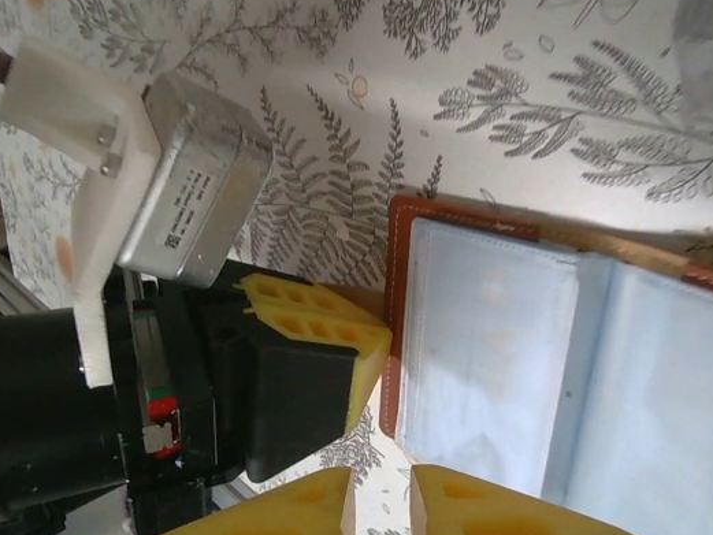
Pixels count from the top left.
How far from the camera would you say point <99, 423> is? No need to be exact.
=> 6 in
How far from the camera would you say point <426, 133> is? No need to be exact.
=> 7 in
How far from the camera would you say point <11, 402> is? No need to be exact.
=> 6 in
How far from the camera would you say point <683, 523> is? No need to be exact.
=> 5 in
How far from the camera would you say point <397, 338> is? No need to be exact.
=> 8 in
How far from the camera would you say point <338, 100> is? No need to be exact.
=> 8 in
